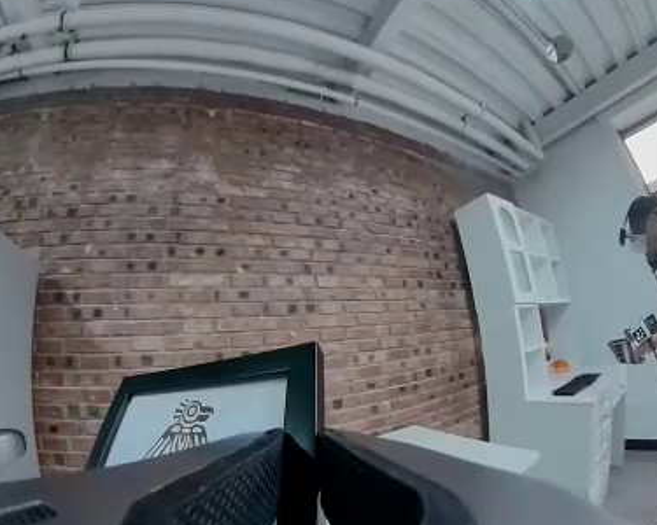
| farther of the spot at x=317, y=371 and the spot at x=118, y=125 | spot at x=118, y=125 |
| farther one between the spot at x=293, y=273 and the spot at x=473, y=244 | spot at x=473, y=244 |
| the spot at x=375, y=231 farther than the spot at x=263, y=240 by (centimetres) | 27.8 |
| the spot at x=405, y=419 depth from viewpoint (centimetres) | 108.0 |
